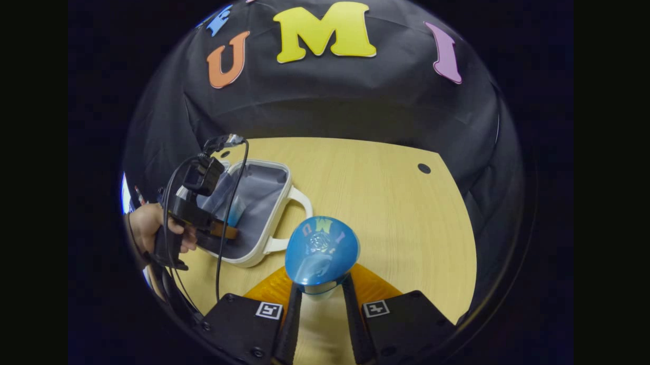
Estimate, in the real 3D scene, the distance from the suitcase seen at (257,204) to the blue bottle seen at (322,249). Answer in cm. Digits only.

37.6

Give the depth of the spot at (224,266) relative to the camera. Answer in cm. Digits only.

27.4

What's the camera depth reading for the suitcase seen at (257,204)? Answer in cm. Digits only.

41.3

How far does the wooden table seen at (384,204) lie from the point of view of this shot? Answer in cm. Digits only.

41.4

